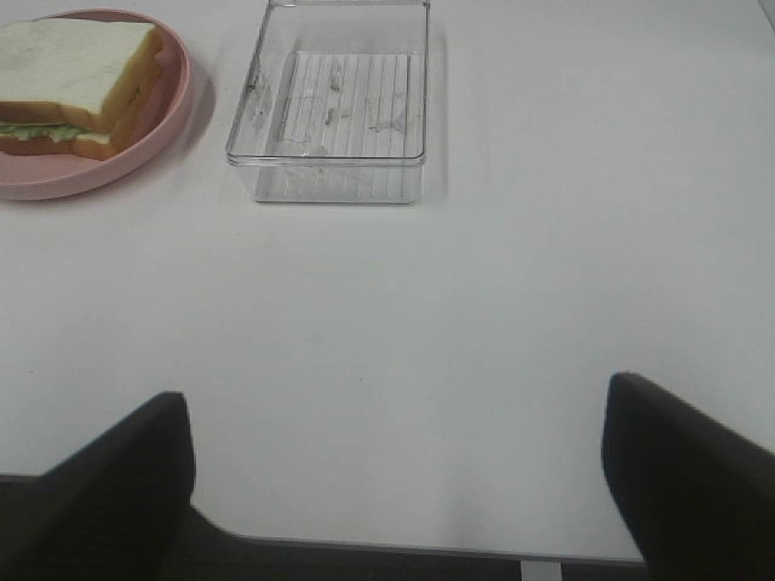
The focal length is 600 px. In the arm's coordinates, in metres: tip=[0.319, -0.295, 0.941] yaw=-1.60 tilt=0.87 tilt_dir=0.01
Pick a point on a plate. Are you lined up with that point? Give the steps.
Plate: pixel (28, 176)
Where the gripper would land if lowered vertically: (394, 534)
Gap right in the image ≈ -0.266 m
Gap up in the image ≈ 0.248 m
Image right, in the arm's axes = (cos(yaw), sin(yaw)) = (cos(-1.60), sin(-1.60)) = (-0.029, -1.000)
Image up, in the arm's axes = (-sin(yaw), cos(yaw)) = (1.000, -0.029)
Move = gap right × image right + gap up × image up = -0.266 × (-0.029, -1.000) + 0.248 × (1.000, -0.029) = (0.256, 0.259) m
New position = tip + move = (0.319, -0.295) + (0.256, 0.259) = (0.575, -0.036) m
Length of the move = √(0.256² + 0.259²) = 0.364 m
Lined up (within 0.02 m)? 0.364 ≥ 0.02, so no
